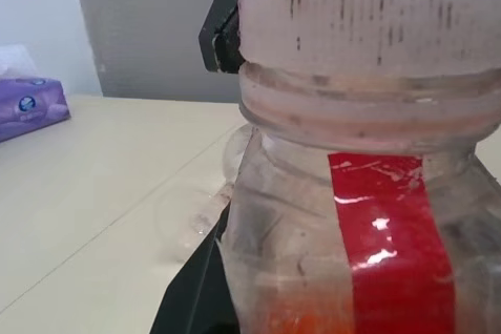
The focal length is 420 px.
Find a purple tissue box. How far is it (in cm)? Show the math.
Location: (17, 106)
Opposite edges: (12, 79), (30, 131)
Size in the image = sqrt((30 - 12)^2 + (131 - 79)^2) = 55 px
Actual size ≈ 7.6 cm
Depth = focal length * actual size / size in the image = 420 * 7.6 / 55 = 58.0 cm
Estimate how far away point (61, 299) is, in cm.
28.4
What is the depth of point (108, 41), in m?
0.79
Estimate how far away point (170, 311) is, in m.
0.06
